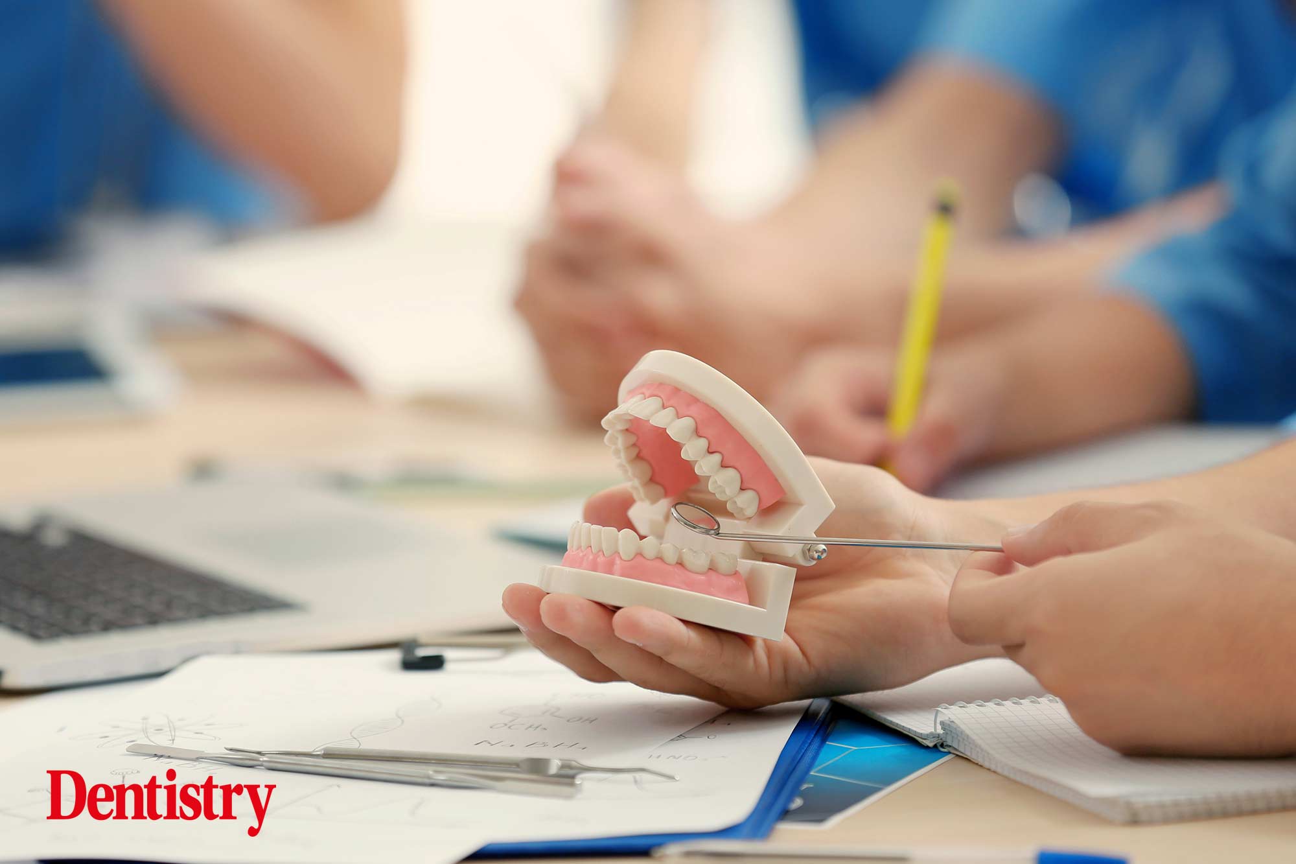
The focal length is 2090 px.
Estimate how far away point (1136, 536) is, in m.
0.64
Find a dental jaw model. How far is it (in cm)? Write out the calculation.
Position in the image: (710, 474)
Endpoints: (697, 362), (697, 621)
Apparent size = 621 - 362 = 259 px
Actual size ≈ 8.1 cm
Depth = focal length · actual size / apparent size = 2090 · 8.1 / 259 = 65.4 cm
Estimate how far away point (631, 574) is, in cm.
65.5
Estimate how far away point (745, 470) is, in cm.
65.4
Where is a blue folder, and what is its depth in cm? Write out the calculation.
Position in the image: (744, 829)
Endpoints: (472, 855), (827, 735)
Apparent size = √((827 - 472)² + (855 - 735)²) = 375 px
Actual size ≈ 11.2 cm
Depth = focal length · actual size / apparent size = 2090 · 11.2 / 375 = 62.4 cm
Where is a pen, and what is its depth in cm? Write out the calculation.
Position in the image: (866, 852)
Endpoints: (652, 852), (1126, 860)
Apparent size = √((1126 - 652)² + (860 - 852)²) = 474 px
Actual size ≈ 13.2 cm
Depth = focal length · actual size / apparent size = 2090 · 13.2 / 474 = 58.2 cm
